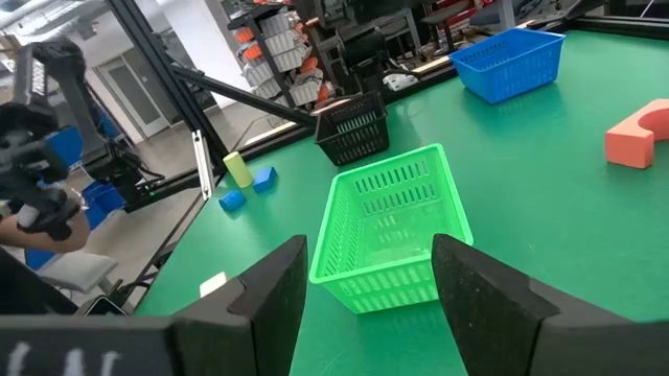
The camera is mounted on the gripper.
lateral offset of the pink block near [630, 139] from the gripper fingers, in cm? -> The lateral shift required before the jaws line up with the pink block near [630, 139] is 22.2 centimeters to the right.
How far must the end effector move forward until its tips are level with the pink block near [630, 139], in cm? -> Along the tool axis, the pink block near [630, 139] sits beyond the tool tip by 16.6 centimeters.
